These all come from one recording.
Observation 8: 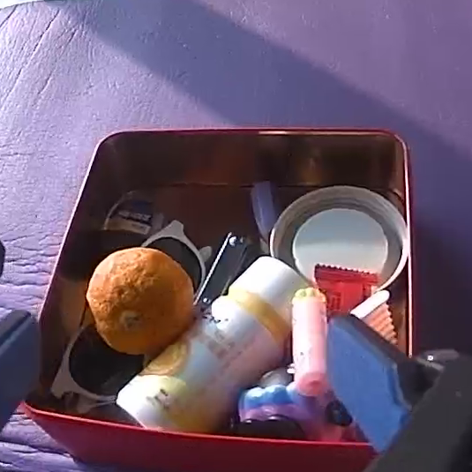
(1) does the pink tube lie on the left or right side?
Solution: right
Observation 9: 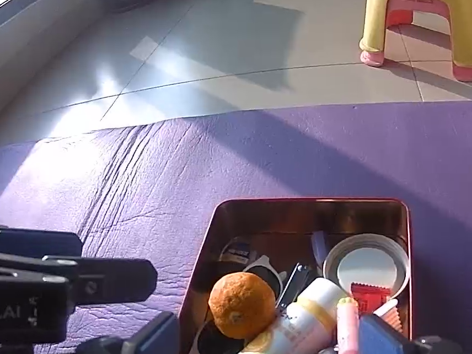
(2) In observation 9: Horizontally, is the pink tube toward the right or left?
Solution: right
